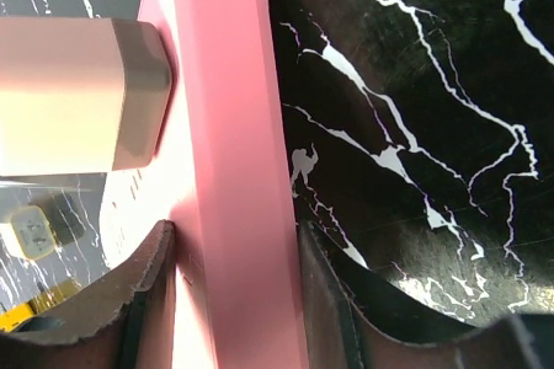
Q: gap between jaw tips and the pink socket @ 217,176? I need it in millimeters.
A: roughly 30 millimeters
